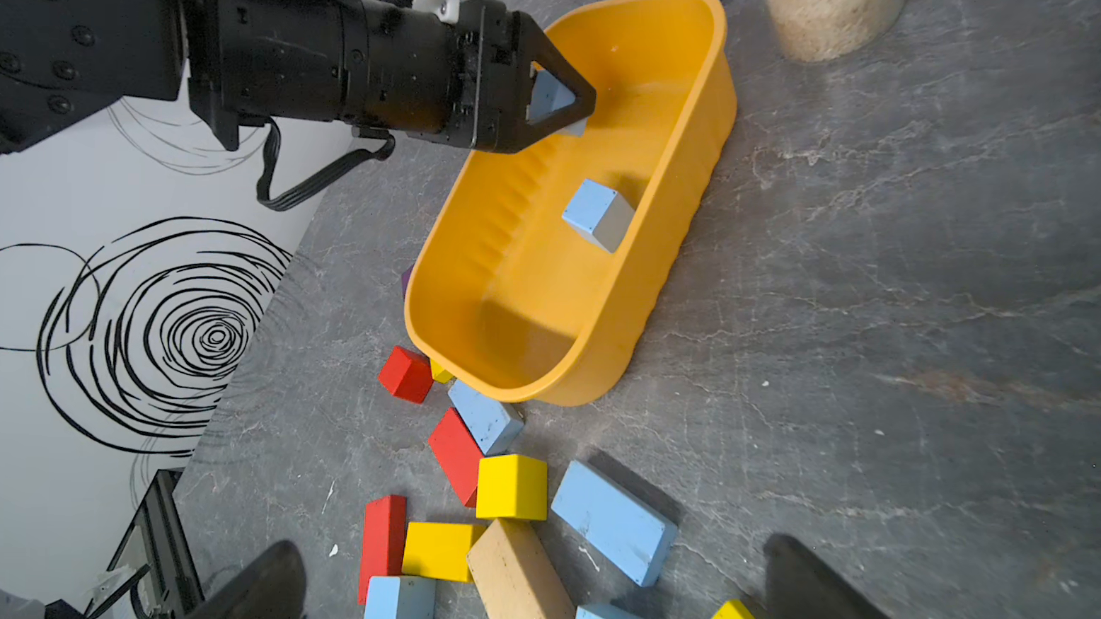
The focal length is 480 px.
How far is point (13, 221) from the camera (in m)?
0.525
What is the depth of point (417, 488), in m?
0.346
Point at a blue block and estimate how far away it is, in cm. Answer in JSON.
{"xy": [625, 529], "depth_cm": 22.9}
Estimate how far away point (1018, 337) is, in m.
0.180
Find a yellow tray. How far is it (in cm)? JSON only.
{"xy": [530, 308], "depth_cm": 33.9}
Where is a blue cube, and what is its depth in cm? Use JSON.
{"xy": [398, 615], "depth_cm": 27.7}
